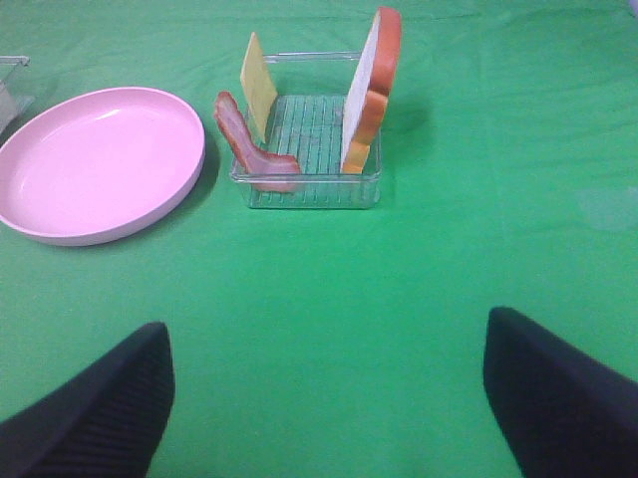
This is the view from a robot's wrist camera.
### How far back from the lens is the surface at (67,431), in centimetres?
That's 7.5 centimetres.

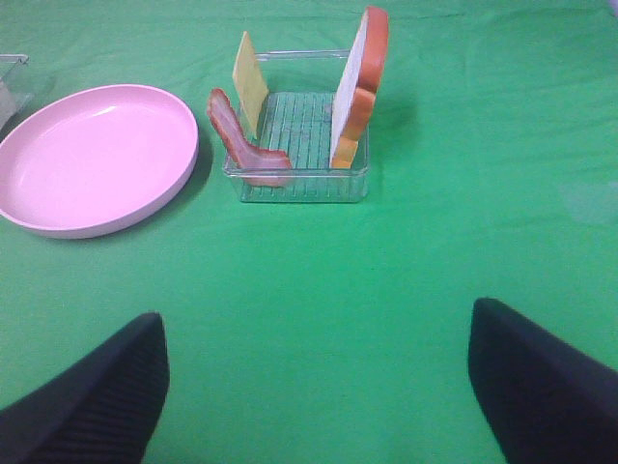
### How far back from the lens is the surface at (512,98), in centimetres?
That's 54.1 centimetres.

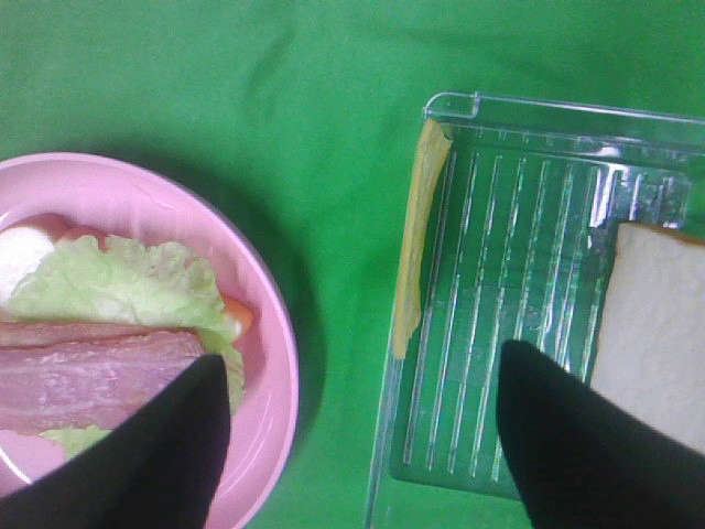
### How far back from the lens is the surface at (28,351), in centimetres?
That's 26.2 centimetres.

